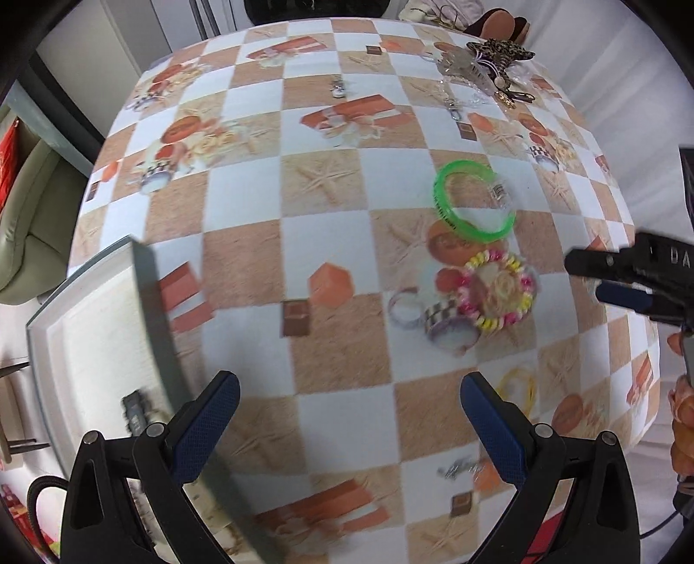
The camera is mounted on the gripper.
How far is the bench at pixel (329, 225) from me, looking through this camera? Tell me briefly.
Maybe 19.4 cm.
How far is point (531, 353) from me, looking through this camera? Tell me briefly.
Maybe 18.6 cm.
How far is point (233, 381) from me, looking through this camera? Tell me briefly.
Maybe 9.9 cm.
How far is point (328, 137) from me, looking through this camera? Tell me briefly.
Maybe 20.9 cm.
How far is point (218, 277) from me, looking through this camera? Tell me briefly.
Maybe 18.2 cm.
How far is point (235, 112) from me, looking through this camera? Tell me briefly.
Maybe 21.1 cm.
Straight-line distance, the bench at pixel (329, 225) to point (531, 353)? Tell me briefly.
About 19.7 cm, straight-line.
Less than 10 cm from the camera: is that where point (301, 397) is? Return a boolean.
false
